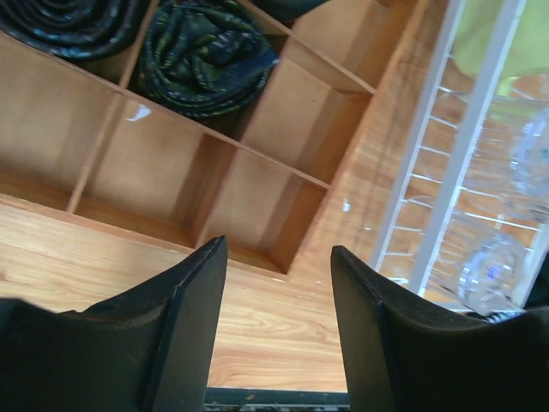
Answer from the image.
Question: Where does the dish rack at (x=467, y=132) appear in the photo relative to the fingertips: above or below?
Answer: The dish rack at (x=467, y=132) appears above the fingertips in the photo.

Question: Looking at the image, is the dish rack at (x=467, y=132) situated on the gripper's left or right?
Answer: Looks like right.

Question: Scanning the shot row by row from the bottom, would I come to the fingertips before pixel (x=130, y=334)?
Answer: No.

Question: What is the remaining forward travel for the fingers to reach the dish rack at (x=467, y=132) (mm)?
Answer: Approximately 117 mm.

